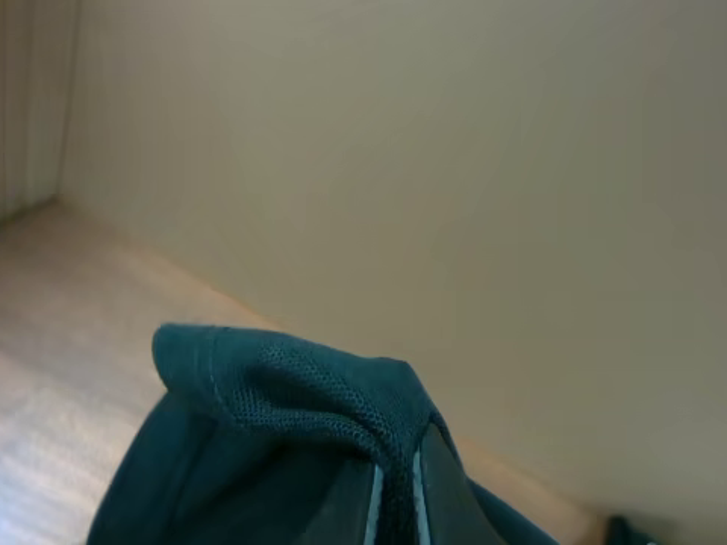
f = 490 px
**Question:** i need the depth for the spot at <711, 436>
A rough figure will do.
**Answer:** 0.65 m

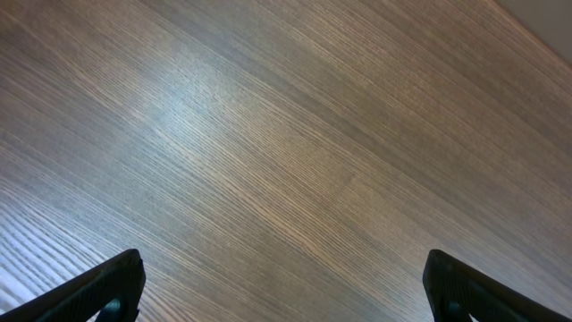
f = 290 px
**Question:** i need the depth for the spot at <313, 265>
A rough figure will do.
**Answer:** 0.31 m

